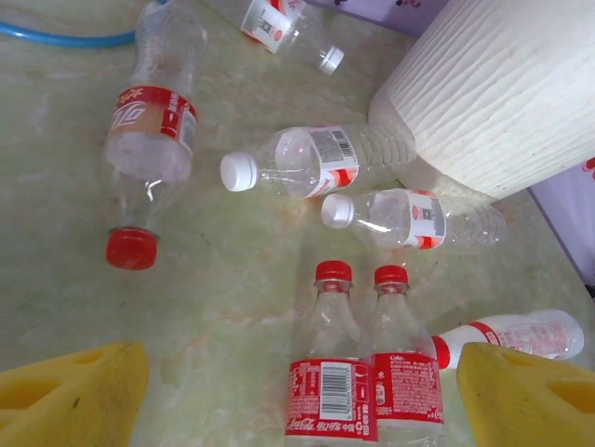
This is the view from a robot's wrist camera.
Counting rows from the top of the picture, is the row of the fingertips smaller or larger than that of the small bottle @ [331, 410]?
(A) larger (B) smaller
(B)
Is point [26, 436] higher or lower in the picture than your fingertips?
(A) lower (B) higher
(A)
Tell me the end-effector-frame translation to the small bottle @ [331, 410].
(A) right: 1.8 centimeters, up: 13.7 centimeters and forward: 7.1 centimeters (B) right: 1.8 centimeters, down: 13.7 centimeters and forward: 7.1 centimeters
(B)
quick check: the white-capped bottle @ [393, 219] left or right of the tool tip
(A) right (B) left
(A)
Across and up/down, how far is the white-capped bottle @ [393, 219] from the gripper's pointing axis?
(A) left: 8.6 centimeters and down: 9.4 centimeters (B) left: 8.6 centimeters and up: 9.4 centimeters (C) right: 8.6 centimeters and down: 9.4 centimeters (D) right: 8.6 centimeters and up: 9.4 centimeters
(C)
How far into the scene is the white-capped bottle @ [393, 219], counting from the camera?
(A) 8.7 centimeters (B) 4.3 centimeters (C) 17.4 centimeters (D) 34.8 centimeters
(D)
